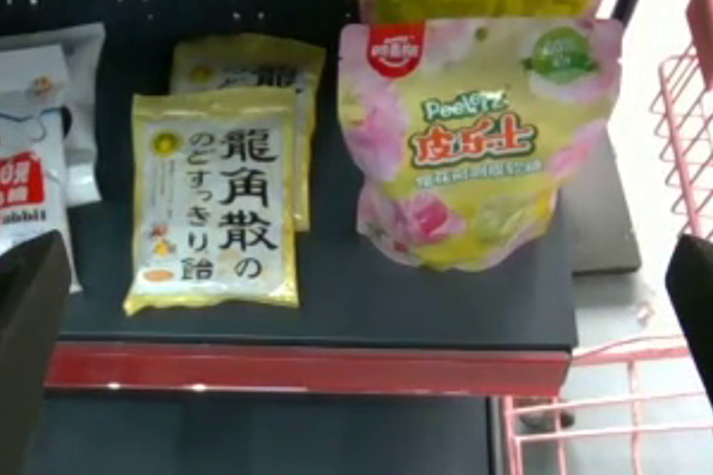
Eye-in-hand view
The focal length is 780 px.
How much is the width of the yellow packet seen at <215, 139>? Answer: The yellow packet seen at <215, 139>: about 12.2 centimetres.
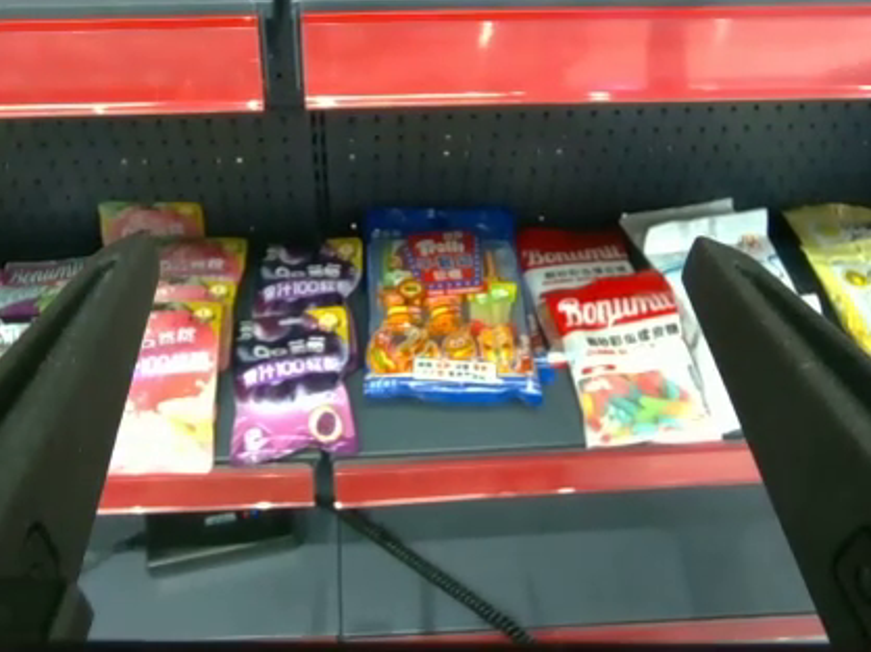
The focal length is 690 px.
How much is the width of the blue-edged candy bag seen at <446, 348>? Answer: The blue-edged candy bag seen at <446, 348>: about 14.8 centimetres.
